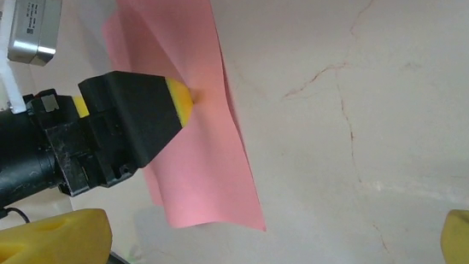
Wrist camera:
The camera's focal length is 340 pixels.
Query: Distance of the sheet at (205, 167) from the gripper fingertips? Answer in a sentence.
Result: Distance from the claw tips to the sheet at (205, 167) is estimated at 18.0 cm.
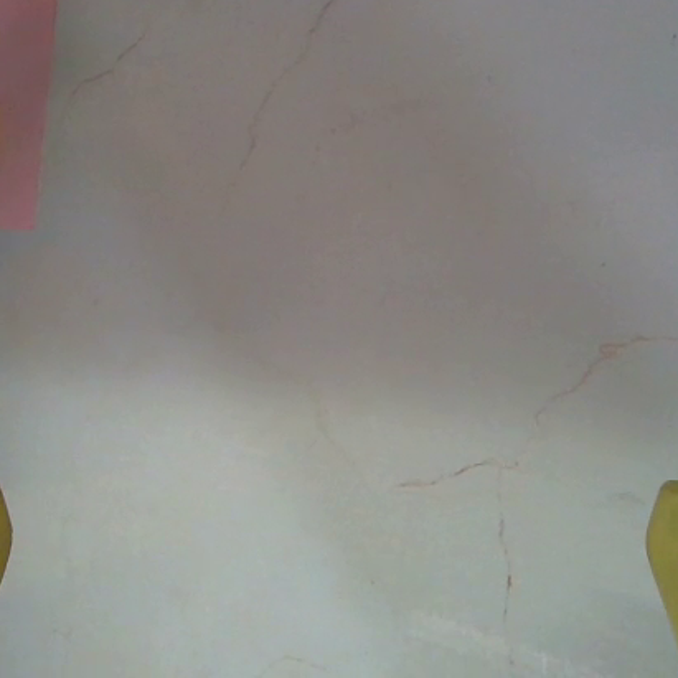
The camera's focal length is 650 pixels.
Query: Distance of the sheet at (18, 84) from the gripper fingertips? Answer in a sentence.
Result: Distance from the claw tips to the sheet at (18, 84) is estimated at 41.5 cm.
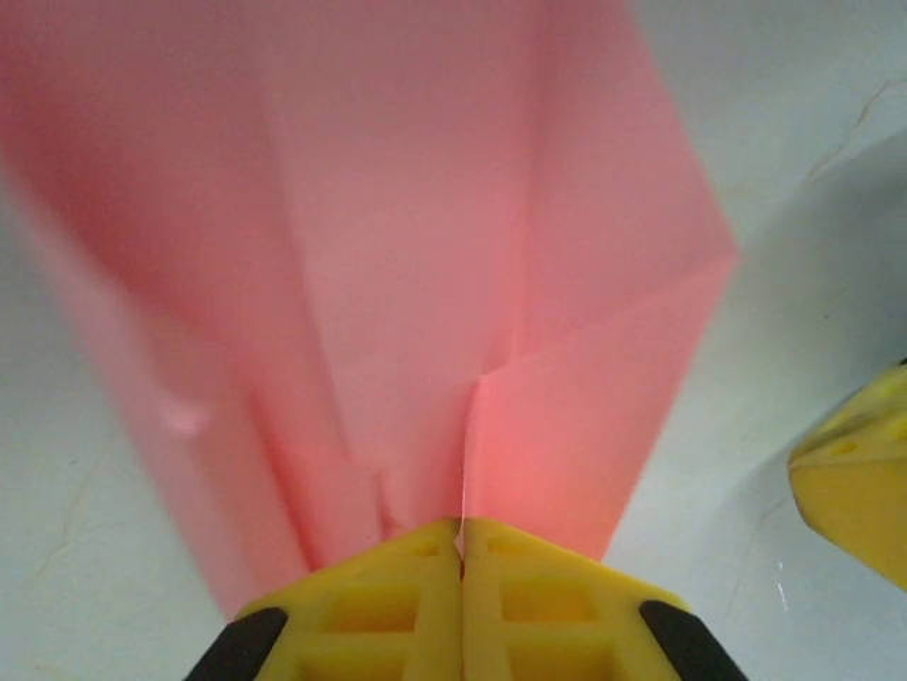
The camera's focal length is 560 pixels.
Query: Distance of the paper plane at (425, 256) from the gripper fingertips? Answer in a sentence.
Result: Distance from the claw tips to the paper plane is estimated at 6.5 cm.
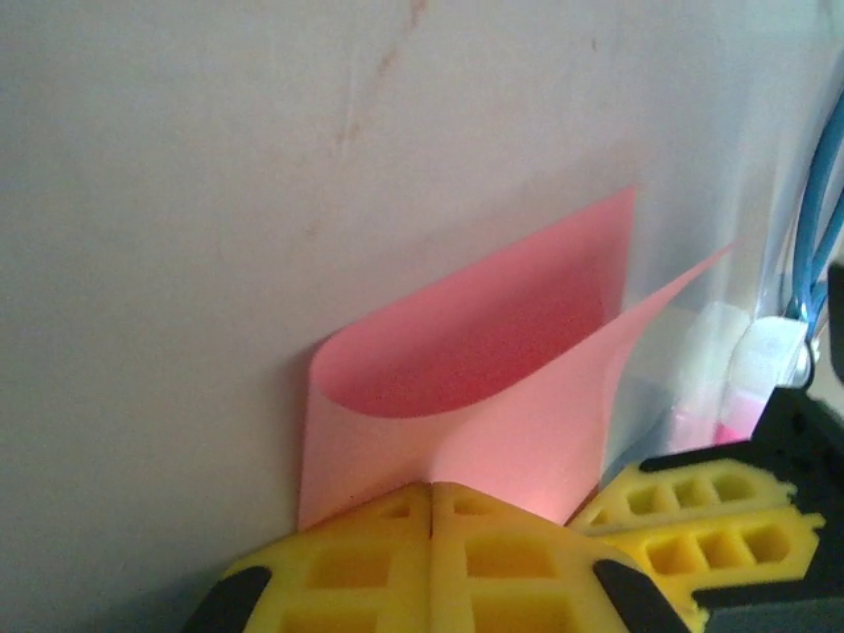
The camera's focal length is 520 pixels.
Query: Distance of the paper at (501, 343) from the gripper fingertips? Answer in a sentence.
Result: Distance from the claw tips to the paper at (501, 343) is estimated at 3.3 cm.
